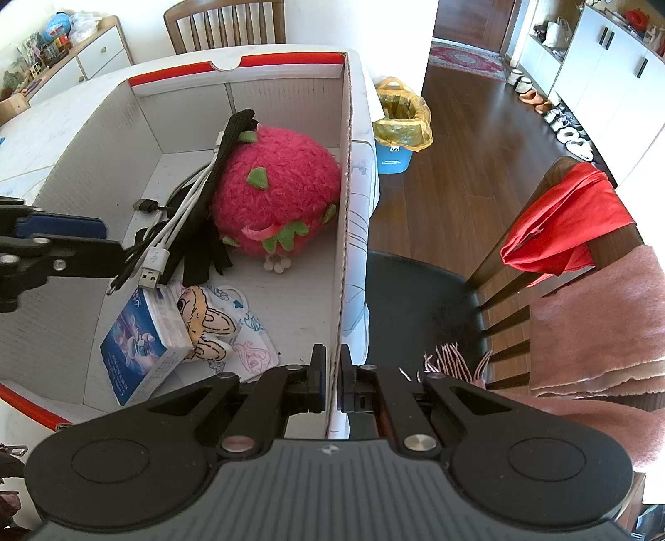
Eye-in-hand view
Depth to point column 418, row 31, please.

Point column 418, row 31 sits about 0.859 metres away.

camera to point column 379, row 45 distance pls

It's about 0.939 metres away.

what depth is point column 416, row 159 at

1.265 metres.

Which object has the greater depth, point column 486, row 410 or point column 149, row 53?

The farther one is point column 149, row 53.

